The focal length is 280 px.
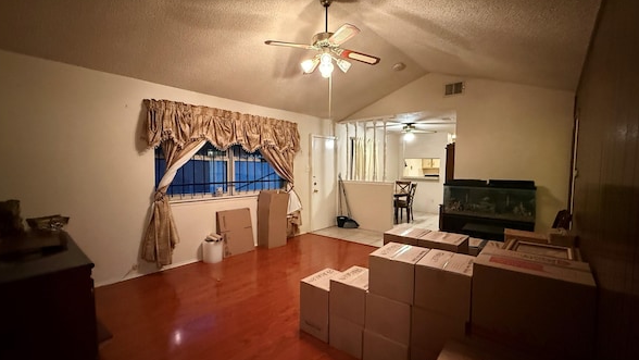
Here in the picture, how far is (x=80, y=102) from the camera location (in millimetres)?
2882

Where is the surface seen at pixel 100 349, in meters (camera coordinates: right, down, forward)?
(-1.63, 1.26, 2.06)

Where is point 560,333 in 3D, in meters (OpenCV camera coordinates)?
(1.03, 0.66, 1.18)

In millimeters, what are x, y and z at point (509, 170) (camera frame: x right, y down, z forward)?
(2804, -145, 4064)

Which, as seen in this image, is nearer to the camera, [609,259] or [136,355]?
[609,259]

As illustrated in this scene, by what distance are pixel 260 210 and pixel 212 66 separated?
7.46 ft

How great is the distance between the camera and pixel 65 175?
2.83 metres

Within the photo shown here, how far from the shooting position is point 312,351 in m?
2.03

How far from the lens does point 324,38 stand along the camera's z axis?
256 cm

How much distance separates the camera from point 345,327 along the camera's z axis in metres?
2.01

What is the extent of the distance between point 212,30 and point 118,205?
7.24 feet

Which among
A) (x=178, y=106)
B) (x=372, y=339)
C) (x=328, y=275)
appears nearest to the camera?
(x=372, y=339)

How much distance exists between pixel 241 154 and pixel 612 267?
14.0 feet

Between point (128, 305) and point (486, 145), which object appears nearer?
point (128, 305)

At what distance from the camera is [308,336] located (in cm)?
220

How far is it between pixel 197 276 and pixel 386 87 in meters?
4.25

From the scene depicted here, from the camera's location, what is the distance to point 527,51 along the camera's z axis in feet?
8.55

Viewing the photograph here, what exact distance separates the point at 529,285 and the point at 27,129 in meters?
4.08

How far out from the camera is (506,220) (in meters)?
3.90

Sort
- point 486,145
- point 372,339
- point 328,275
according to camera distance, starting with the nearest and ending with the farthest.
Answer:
point 372,339 < point 328,275 < point 486,145

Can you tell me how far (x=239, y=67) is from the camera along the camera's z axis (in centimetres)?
347

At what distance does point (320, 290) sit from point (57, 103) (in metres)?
3.14

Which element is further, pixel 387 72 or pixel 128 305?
pixel 387 72
